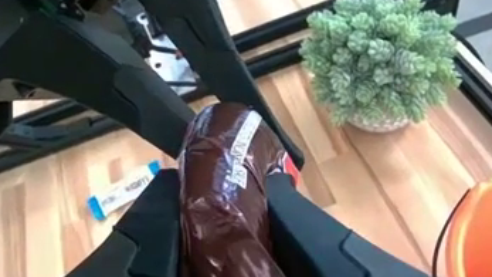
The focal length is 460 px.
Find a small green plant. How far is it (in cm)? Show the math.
Location: (380, 46)
Endpoints: (304, 58), (455, 53)
Size in the image = √((455 − 304)² + (58 − 53)²) = 151 px
Physical size ≈ 14.5 cm
Depth = focal length × physical size ÷ size in the image = 460 × 14.5 ÷ 151 = 44.2 cm
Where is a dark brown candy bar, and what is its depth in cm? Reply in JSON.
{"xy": [233, 154], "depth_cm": 9.3}
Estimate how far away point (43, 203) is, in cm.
58.5
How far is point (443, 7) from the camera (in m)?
0.580
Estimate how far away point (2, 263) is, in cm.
54.7
